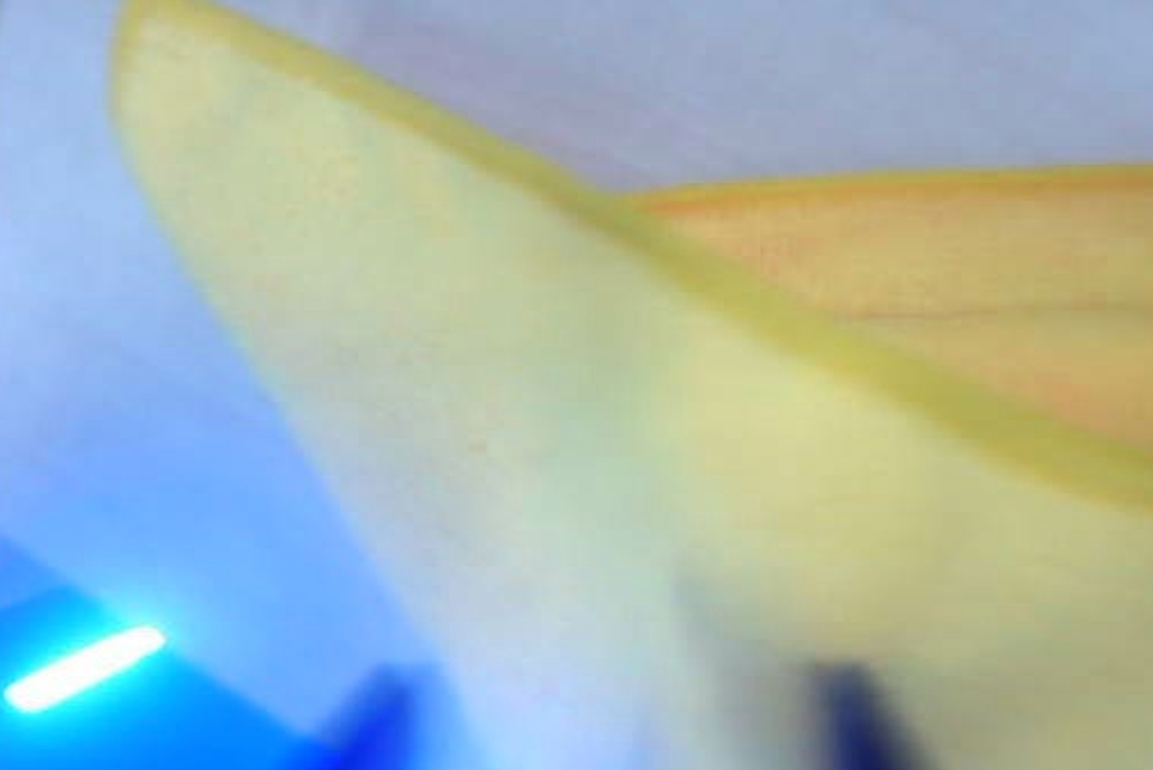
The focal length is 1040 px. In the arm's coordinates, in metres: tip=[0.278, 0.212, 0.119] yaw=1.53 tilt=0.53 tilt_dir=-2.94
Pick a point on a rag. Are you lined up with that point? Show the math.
Rag: pixel (729, 480)
Where the gripper would land: (741, 467)
Gap right in the picture ≈ -0.002 m
Gap up in the picture ≈ -0.002 m
Picture right, in the arm's axes = (cos(yaw), sin(yaw)) = (cos(1.53), sin(1.53)) = (0.041, 0.999)
Picture up, in the arm's axes = (-sin(yaw), cos(yaw)) = (-0.999, 0.041)
Move = gap right × picture right + gap up × picture up = -0.002 × (0.041, 0.999) + (-0.002) × (-0.999, 0.041) = (0.002, -0.002) m
Target = tip + move = (0.278, 0.212) + (0.002, -0.002) = (0.280, 0.210) m
Length of the move = √(0.002² + (-0.002)²) = 0.003 m
Lined up (within 0.02 m)? 0.003 < 0.02, so yes
